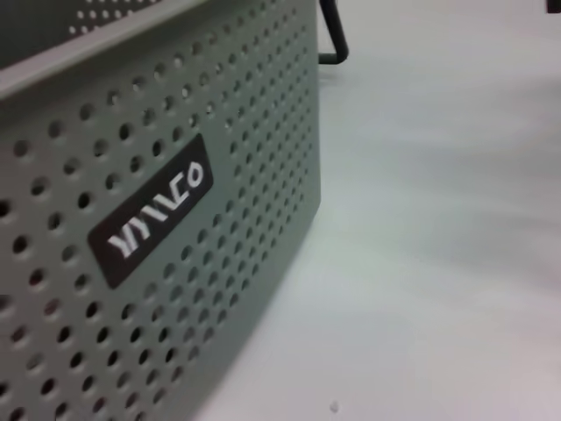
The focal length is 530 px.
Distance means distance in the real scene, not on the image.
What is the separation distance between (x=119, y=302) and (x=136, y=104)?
0.189ft

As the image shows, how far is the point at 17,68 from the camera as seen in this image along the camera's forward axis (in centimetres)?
11.4

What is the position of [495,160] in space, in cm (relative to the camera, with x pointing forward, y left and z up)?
(37.0, -15.2, 3.7)

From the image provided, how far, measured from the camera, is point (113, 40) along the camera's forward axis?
0.422 feet

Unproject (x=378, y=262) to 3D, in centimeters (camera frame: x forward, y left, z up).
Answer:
(29.4, -5.7, -2.7)

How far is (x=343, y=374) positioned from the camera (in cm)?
23.5

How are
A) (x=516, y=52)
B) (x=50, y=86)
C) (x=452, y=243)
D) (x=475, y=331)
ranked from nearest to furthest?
(x=50, y=86)
(x=475, y=331)
(x=452, y=243)
(x=516, y=52)

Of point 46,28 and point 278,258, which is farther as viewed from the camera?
point 46,28

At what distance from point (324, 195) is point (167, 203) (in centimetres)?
19.7

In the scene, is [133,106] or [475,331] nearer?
[133,106]

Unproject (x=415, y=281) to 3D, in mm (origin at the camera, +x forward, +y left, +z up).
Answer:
(279, -74, -35)

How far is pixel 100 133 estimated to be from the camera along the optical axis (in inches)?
5.49

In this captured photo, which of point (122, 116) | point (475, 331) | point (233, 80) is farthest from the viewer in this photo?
point (475, 331)

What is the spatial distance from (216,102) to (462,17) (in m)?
0.549

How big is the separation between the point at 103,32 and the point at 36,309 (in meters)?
0.070

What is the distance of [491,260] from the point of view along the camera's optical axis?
0.942 ft

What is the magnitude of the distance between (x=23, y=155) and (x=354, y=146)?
31.0 centimetres

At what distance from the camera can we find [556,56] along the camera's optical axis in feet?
1.686

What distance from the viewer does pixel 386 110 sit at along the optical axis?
45.2cm

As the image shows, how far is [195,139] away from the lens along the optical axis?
17.7 centimetres

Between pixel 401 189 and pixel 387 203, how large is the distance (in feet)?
0.059

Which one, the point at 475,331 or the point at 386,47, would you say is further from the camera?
the point at 386,47

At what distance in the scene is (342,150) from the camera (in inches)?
15.87
